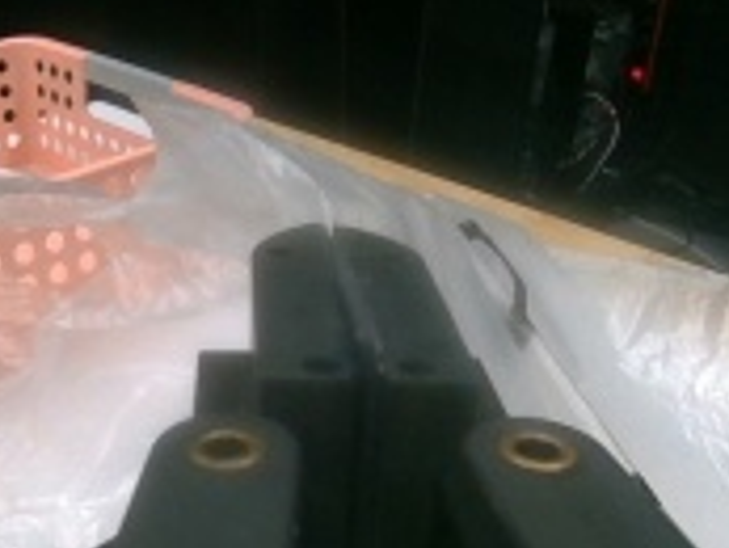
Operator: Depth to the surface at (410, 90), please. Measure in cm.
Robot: Around 161.5 cm
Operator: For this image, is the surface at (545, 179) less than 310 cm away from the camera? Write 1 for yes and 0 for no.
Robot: 1
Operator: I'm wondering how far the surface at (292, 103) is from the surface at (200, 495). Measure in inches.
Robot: Around 60.6 in
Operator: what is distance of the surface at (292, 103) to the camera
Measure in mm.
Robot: Around 1569 mm
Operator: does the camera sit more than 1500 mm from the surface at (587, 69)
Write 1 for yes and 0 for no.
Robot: 1
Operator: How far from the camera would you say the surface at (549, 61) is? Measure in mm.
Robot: Around 1905 mm
